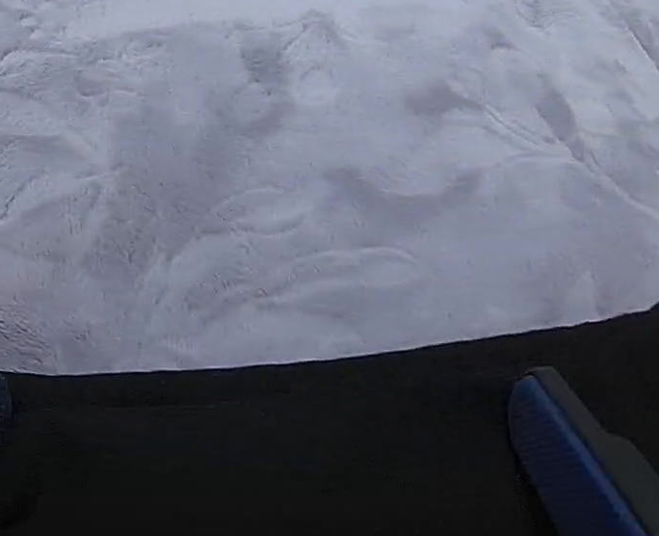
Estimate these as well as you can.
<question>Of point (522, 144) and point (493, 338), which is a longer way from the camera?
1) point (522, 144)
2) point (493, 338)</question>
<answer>1) point (522, 144)</answer>
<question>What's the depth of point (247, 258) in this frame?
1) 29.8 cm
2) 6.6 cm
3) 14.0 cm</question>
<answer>3) 14.0 cm</answer>
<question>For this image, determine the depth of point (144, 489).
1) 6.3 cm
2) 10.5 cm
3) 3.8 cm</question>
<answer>2) 10.5 cm</answer>
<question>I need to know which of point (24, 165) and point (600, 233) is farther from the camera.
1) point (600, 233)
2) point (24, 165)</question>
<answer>1) point (600, 233)</answer>
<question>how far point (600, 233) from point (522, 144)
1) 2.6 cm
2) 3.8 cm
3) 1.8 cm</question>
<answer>2) 3.8 cm</answer>
